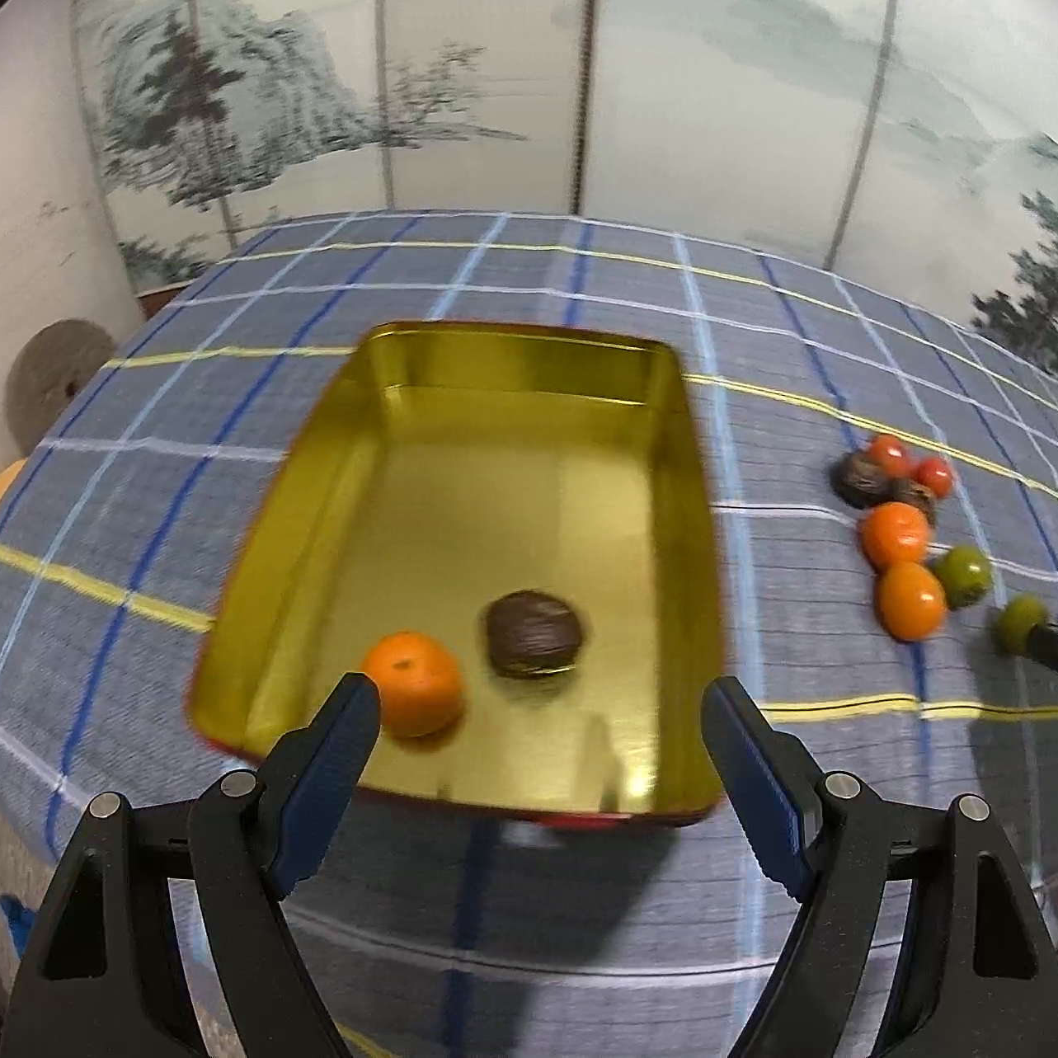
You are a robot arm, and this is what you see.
Input: distance from camera to the dark brown fruit located at (x=533, y=632)?
A) 14 inches
B) 7 inches
Output: B
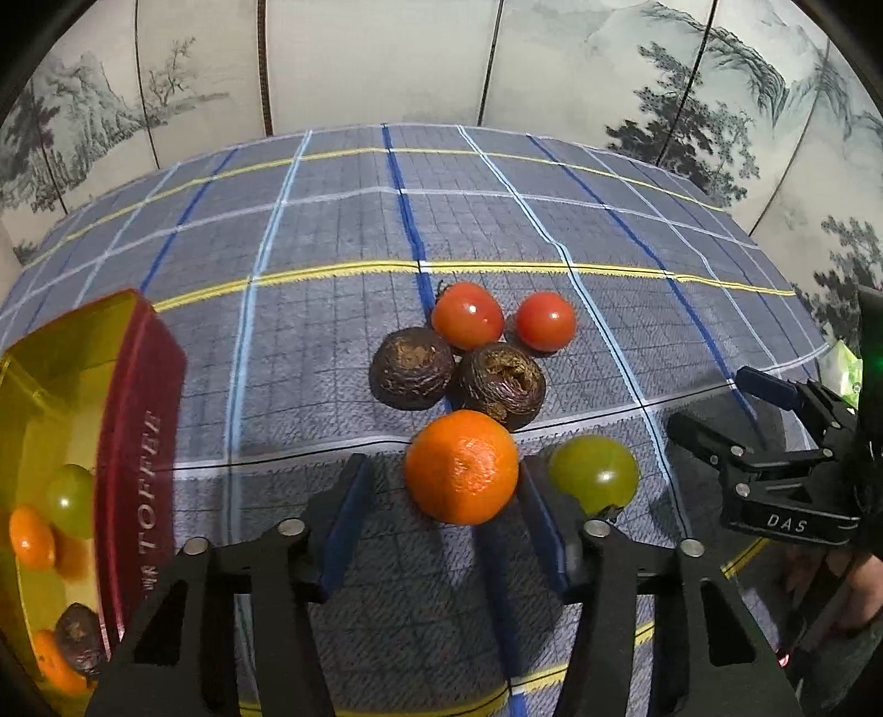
Input: distance from camera to the round orange mandarin located at (x=462, y=467)?
A) 4 inches
B) 3 inches
Output: A
